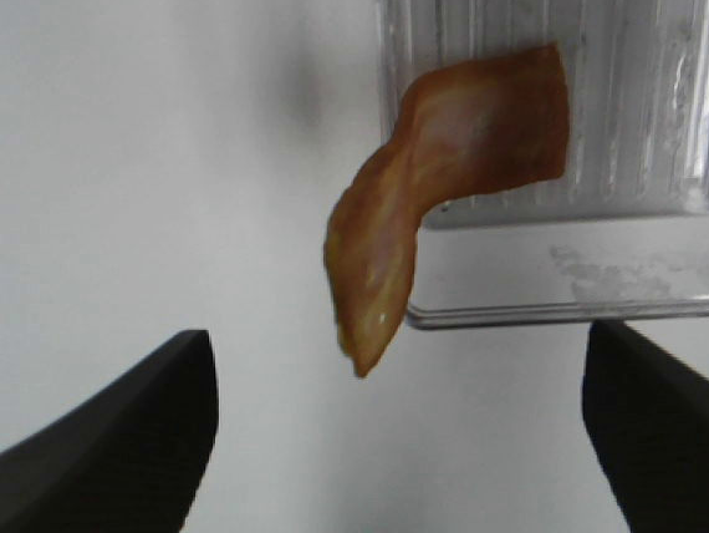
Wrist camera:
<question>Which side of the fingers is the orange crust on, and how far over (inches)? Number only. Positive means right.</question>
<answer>1.1</answer>
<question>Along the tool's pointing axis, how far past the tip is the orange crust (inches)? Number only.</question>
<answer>3.4</answer>
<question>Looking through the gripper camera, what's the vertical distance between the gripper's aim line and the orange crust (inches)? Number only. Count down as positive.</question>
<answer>-1.1</answer>
